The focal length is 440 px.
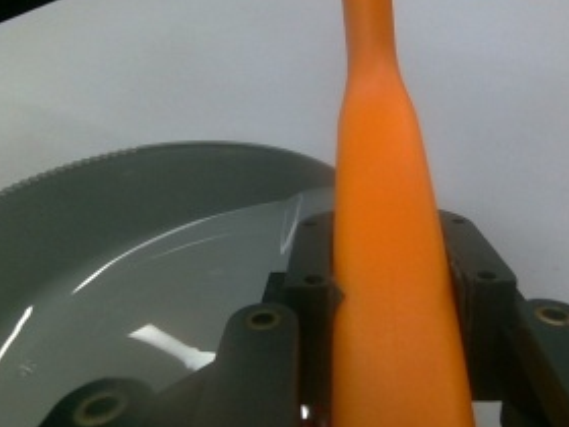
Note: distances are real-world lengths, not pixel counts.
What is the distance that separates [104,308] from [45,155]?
4.75 inches

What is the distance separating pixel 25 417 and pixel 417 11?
32.6cm

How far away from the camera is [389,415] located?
2.55 inches

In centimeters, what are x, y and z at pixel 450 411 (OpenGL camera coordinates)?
(2.5, -3.0, -6.3)

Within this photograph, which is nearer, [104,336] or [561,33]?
[104,336]

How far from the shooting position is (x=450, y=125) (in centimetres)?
21.8

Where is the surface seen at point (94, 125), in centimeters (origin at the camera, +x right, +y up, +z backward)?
(-10.7, 5.0, -26.7)

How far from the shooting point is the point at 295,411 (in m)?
0.052

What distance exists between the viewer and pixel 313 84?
26.5 centimetres

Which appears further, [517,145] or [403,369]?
[517,145]

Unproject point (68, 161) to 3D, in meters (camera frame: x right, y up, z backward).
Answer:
(-0.111, 0.027, -0.245)

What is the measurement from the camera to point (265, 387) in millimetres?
56

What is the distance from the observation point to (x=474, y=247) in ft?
0.277

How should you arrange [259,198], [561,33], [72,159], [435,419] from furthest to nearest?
[561,33]
[72,159]
[259,198]
[435,419]

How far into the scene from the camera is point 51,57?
340 mm

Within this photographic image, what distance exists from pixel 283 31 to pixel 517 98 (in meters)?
0.172

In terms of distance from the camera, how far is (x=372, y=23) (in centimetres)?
15.3

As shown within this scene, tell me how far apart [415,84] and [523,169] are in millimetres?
89

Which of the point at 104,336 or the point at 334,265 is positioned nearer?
the point at 334,265

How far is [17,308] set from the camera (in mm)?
165

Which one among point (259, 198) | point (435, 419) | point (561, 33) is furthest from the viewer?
point (561, 33)

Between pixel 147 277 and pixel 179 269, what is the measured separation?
12 mm

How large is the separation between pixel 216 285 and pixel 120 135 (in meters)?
0.126
